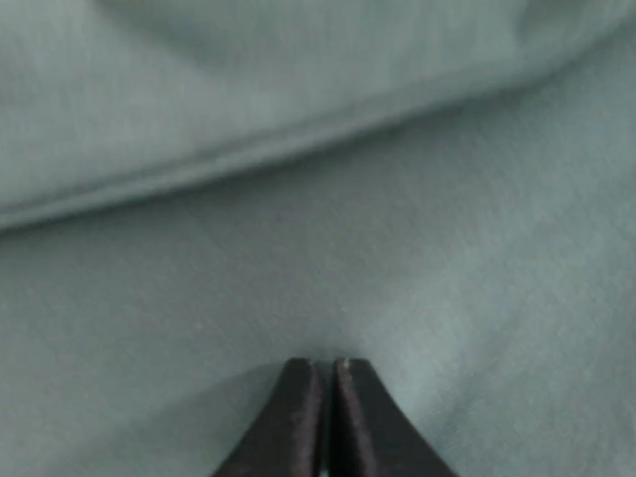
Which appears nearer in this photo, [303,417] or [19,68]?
[303,417]

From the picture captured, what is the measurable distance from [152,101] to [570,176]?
78 mm

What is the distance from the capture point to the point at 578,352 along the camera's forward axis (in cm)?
12.0

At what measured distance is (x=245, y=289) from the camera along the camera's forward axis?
0.397 ft

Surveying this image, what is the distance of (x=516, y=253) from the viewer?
4.81 inches

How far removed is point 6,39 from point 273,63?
0.156 feet

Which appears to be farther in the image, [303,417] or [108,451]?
[108,451]

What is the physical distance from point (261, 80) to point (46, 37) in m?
0.039

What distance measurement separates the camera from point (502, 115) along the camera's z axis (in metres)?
0.124

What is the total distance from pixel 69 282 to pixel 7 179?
2.1 centimetres

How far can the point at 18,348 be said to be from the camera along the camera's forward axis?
11.7 centimetres

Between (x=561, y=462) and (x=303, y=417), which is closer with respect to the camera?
(x=303, y=417)

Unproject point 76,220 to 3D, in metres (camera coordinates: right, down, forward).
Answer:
(-0.043, -0.003, 0.120)

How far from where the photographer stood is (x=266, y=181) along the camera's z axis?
122 millimetres

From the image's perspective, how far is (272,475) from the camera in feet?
0.256

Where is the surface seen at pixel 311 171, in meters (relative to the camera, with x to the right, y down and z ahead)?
(-0.001, -0.012, 0.122)

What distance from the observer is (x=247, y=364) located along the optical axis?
120 mm

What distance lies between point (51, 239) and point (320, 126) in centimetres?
5.2

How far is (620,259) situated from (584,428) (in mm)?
31

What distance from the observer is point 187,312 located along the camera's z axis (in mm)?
121

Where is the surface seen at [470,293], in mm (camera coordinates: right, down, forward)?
(28, 10, 121)
